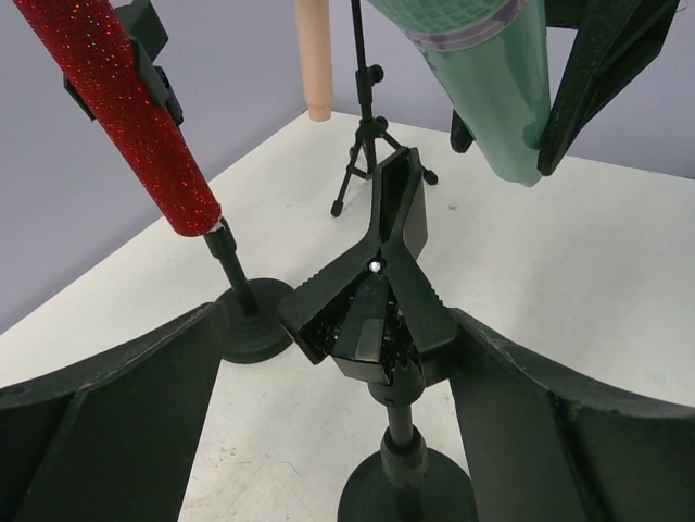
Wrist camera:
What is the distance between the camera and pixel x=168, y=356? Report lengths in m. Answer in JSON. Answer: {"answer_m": 0.106}
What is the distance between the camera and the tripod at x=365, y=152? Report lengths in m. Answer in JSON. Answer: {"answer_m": 0.607}
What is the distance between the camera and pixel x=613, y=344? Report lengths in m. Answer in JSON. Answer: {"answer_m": 0.399}
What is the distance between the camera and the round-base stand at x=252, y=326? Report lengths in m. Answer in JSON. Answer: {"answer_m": 0.450}
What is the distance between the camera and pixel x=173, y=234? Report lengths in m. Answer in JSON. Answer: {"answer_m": 0.610}
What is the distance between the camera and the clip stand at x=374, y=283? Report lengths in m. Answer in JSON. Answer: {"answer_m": 0.139}
